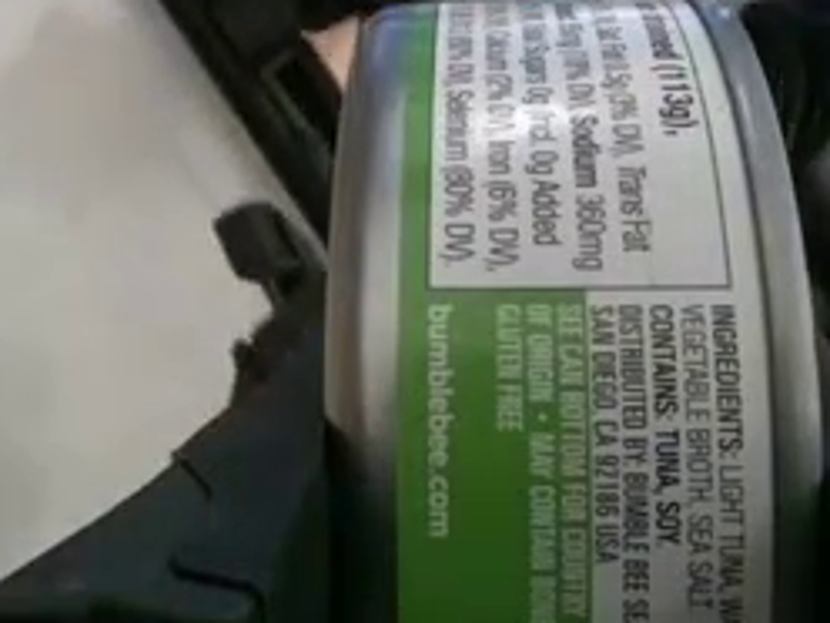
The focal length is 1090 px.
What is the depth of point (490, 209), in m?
0.08
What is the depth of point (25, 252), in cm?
40.2
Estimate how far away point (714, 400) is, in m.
0.07
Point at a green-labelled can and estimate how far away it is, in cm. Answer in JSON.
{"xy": [567, 296], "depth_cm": 7.8}
